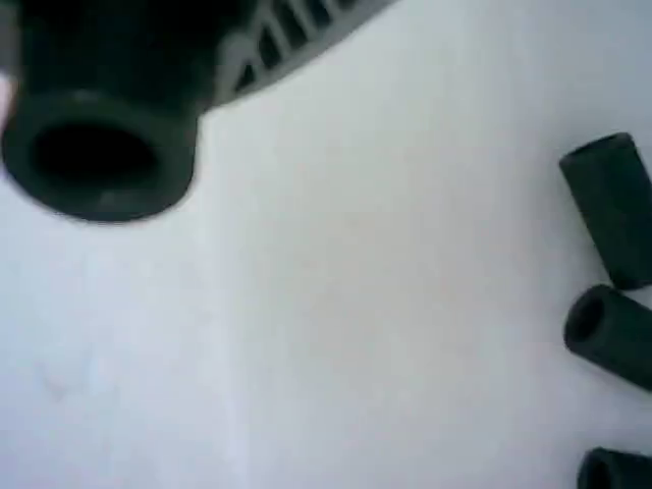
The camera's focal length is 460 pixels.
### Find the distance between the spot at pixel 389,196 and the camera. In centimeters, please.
24.2

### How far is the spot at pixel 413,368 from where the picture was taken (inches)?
9.2

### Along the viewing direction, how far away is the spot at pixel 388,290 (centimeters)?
23.8

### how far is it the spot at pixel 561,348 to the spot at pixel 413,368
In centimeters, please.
7.5

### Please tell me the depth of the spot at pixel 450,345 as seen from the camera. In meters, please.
0.234

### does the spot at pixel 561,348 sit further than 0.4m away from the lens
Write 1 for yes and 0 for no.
0

